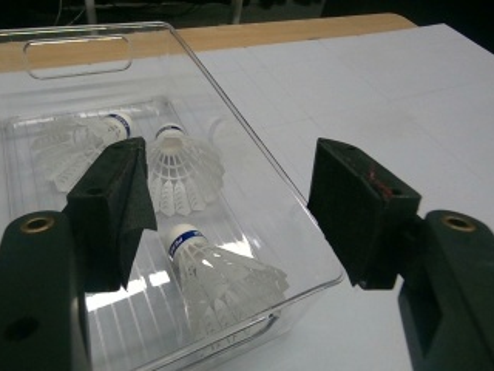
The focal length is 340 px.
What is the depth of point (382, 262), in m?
0.083
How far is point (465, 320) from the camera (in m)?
0.053
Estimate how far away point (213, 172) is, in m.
0.245
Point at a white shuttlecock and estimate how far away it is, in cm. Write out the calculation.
Location: (184, 166)
Opposite edges: (183, 129), (187, 214)
Span in pixels = √((187 − 183)² + (214 − 129)²) = 85 px
Physical span ≈ 6.9 cm
Depth = focal length × physical span ÷ span in pixels = 340 × 6.9 ÷ 85 = 27.6 cm
